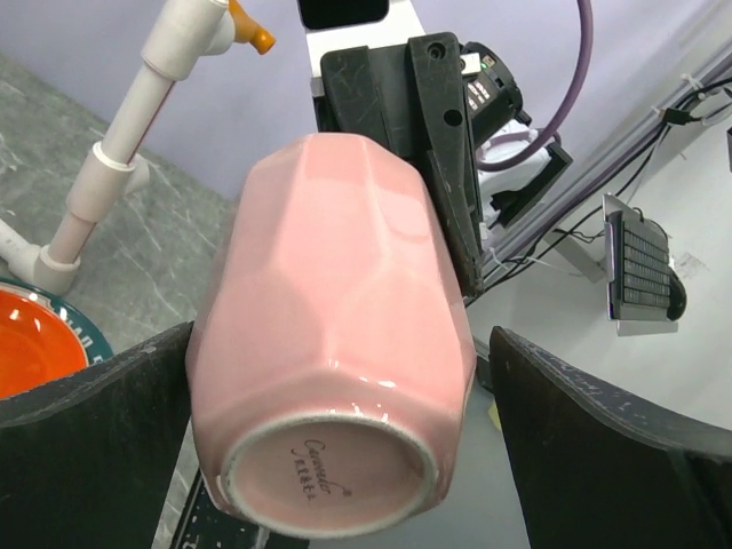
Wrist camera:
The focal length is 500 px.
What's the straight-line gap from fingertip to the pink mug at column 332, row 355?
About 5.5 centimeters
